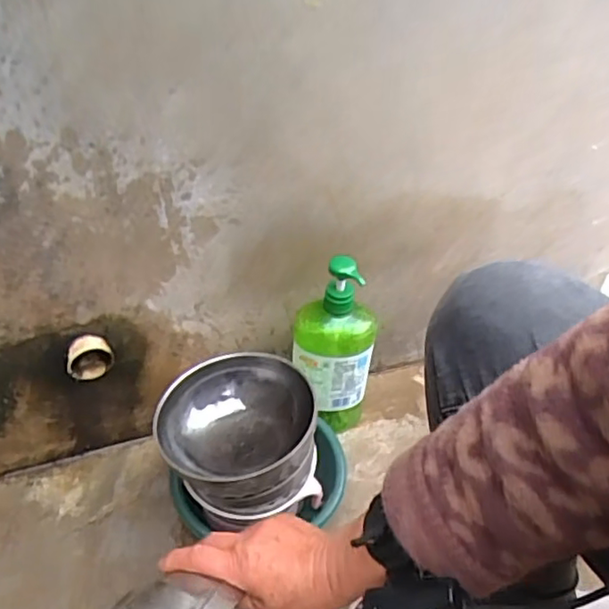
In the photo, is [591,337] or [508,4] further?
[508,4]

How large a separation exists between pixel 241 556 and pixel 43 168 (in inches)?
14.89

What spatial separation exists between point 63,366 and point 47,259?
14.1cm

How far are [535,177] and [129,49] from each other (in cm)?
50.6

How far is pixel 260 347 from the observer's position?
806mm

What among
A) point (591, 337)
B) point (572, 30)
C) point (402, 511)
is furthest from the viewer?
point (572, 30)

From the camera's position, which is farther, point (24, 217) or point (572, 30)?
point (572, 30)

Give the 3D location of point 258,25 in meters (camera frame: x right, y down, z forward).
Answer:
(-0.041, -0.246, 0.553)

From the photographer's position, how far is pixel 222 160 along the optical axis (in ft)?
2.04

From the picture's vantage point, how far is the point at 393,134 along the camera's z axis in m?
0.68

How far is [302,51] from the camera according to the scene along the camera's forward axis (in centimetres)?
58.4

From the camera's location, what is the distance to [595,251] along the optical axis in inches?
35.75

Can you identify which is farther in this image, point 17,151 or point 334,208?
point 334,208

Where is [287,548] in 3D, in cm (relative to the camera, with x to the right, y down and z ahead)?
(-1.3, 18.6, 46.5)

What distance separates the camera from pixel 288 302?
76.6 centimetres

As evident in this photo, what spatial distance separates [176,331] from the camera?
735 mm

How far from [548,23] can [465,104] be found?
11.6 cm

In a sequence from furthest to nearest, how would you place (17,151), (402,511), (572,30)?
(572,30) > (17,151) > (402,511)

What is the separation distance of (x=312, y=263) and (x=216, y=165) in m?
0.17

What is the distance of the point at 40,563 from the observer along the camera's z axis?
0.70m

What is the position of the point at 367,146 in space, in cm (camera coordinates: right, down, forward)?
(6.9, -17.1, 67.5)

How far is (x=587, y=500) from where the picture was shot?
31.3 centimetres

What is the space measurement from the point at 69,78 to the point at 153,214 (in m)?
0.15
